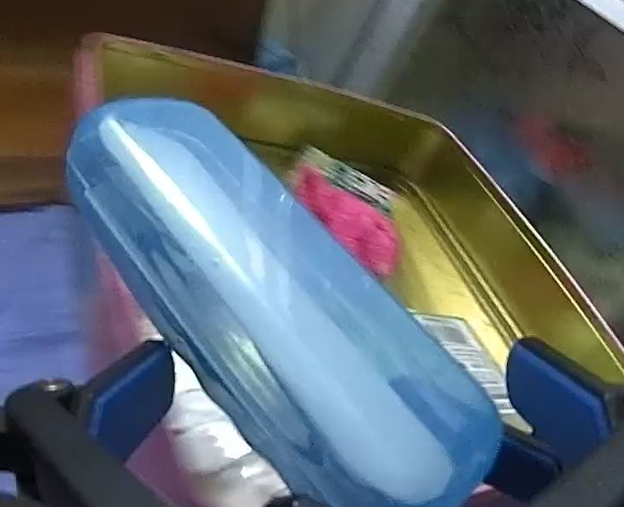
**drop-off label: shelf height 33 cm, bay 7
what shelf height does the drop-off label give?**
33 cm

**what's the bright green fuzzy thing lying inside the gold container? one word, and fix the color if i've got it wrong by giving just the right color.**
pink

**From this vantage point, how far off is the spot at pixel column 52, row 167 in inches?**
Around 14.5 inches.

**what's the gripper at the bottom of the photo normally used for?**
it's used for grabbing and holding things.

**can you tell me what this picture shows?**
a gripper with dark fingers is by a shiny, rounded translucent case over an open metal container with a few small items inside.

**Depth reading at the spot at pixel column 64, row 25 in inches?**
Around 17.4 inches.

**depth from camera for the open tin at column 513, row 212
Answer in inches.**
Around 18.2 inches.

